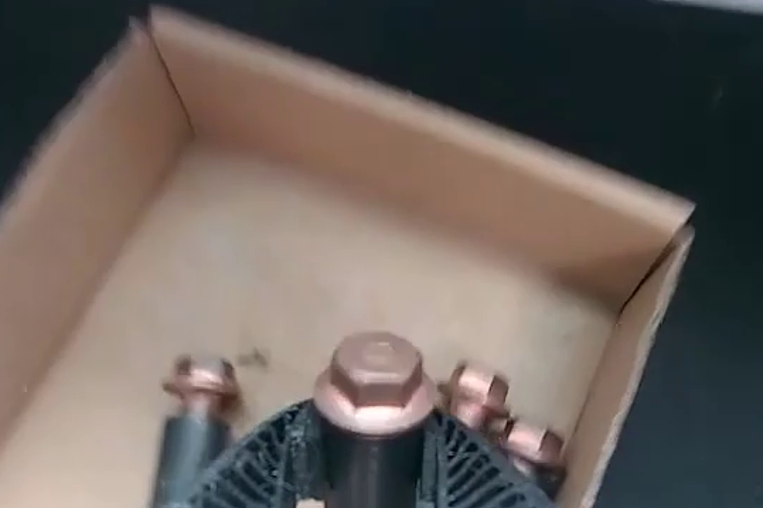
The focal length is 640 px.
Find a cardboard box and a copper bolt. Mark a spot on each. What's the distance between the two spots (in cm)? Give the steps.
Cardboard box: at (234, 197), depth ~ 20.8 cm
Copper bolt: at (201, 381), depth ~ 17.4 cm
Offset in the image plane ~ 5.6 cm
Depth offset = 20.8 - 17.4 = 3.4 cm
Distance = sqrt(offset in the image plane**2 + depth offset**2) = sqrt(5.6**2 + 3.4**2) = 6.6 cm
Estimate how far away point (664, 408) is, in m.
0.183
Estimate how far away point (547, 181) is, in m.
0.171
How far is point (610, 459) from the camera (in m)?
0.180
